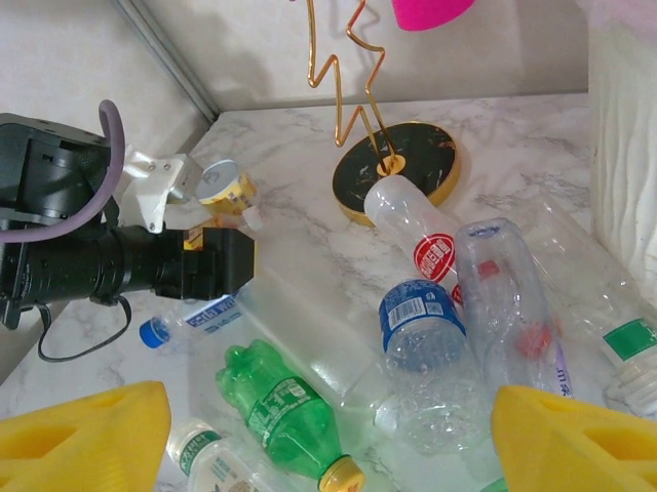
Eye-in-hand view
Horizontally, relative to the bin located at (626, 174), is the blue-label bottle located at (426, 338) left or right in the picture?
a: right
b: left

b

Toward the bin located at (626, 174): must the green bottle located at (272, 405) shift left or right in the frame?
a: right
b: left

a

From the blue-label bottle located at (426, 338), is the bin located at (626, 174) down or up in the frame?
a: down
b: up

b

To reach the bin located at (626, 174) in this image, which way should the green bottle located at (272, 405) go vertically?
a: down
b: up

b

